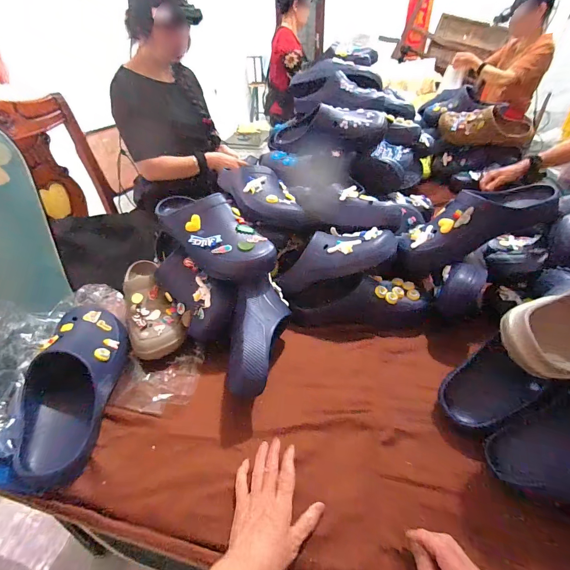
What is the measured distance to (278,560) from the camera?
13.76 inches

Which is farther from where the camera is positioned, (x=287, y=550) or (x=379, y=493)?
(x=379, y=493)

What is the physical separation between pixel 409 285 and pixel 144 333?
514 mm

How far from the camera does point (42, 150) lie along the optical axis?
0.972 m

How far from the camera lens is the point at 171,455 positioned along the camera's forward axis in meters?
0.478

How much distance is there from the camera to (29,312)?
0.561 meters

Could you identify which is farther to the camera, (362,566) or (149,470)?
(149,470)

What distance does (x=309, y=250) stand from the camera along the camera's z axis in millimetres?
615

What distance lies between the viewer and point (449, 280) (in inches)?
22.36

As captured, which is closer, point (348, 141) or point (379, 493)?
point (379, 493)

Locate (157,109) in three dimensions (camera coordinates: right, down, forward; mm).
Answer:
(-469, -646, 1150)

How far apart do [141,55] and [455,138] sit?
1.096 metres

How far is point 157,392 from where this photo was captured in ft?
1.753

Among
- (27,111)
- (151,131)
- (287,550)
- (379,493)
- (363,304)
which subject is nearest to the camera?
(287,550)

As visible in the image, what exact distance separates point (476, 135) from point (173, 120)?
1074 mm

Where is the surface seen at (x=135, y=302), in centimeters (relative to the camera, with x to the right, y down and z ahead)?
(-28.9, 3.5, 61.2)

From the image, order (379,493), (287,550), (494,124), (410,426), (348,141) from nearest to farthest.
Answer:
(287,550), (379,493), (410,426), (348,141), (494,124)

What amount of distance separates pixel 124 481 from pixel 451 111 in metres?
1.380

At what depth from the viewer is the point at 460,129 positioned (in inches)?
41.67

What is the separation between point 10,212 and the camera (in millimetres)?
553

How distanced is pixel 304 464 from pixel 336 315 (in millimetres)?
265

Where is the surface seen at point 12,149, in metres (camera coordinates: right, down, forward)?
(-0.491, -0.244, 0.563)

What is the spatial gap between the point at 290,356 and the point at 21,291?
1.655 ft
